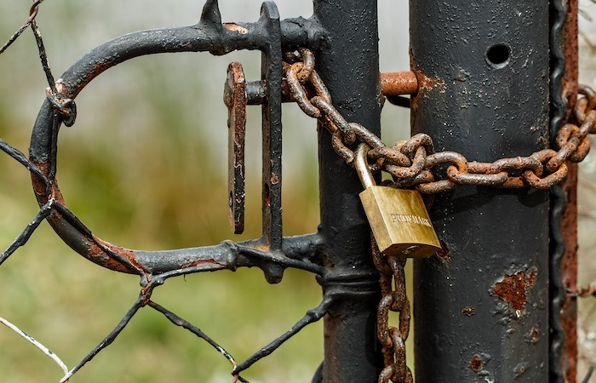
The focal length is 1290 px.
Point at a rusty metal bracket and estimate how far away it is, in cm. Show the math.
Position in the image: (236, 144)
Edges: (234, 62), (237, 232)
Apparent size = √((237 − 234)² + (232 − 62)²) = 170 px
True size ≈ 9.0 cm
Depth = focal length × true size / apparent size = 1290 × 9.0 / 170 = 68.3 cm
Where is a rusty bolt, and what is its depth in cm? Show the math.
Position in the image: (398, 83)
Edges: (381, 83), (417, 82)
Apparent size = √((417 − 381)² + (83 − 82)²) = 36 px
True size ≈ 2.0 cm
Depth = focal length × true size / apparent size = 1290 × 2.0 / 36 = 71.7 cm
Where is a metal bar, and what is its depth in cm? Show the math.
Position in the image: (273, 129)
Edges: (271, 2), (276, 249)
Apparent size = √((276 − 271)² + (249 − 2)²) = 247 px
True size ≈ 13.1 cm
Depth = focal length × true size / apparent size = 1290 × 13.1 / 247 = 68.4 cm
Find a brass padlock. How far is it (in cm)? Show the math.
Position in the image: (396, 215)
Edges: (356, 150), (426, 256)
Apparent size = √((426 − 356)² + (256 − 150)²) = 127 px
True size ≈ 6.7 cm
Depth = focal length × true size / apparent size = 1290 × 6.7 / 127 = 68.1 cm
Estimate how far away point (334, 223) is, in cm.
71.3
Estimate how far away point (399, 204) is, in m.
0.679
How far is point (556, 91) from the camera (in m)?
0.725
